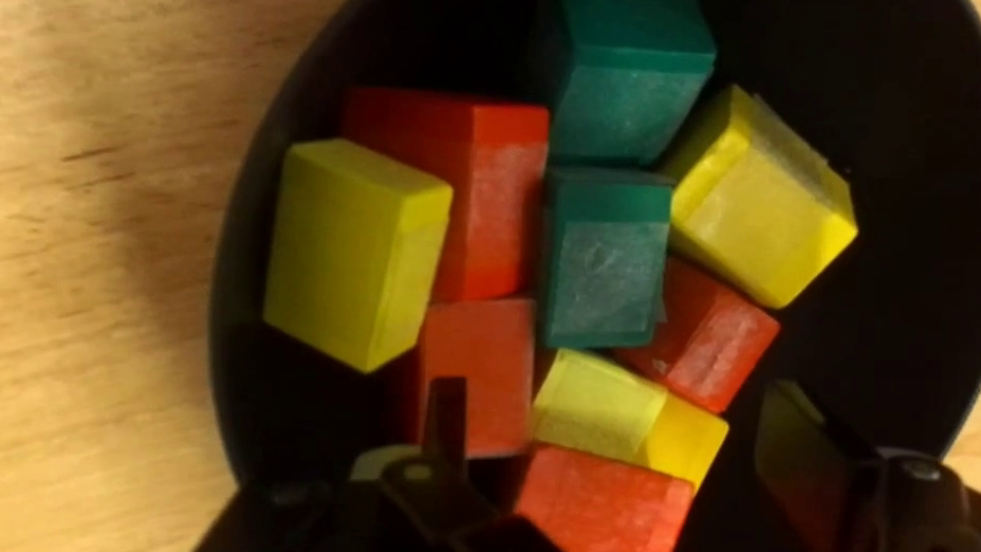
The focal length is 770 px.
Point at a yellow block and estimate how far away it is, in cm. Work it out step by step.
Location: (761, 204)
Opposite edges: (680, 141), (820, 273)
Size in pixels = sqrt((820 - 680)^2 + (273 - 141)^2) = 192 px
True size: about 4.5 cm
Depth = focal length * true size / size in pixels = 770 * 4.5 / 192 = 18.0 cm
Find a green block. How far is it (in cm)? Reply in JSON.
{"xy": [632, 88], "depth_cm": 16.5}
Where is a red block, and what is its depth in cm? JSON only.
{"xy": [607, 515], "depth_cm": 18.7}
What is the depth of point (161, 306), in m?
0.191
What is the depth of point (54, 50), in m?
0.166
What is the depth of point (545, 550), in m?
0.095
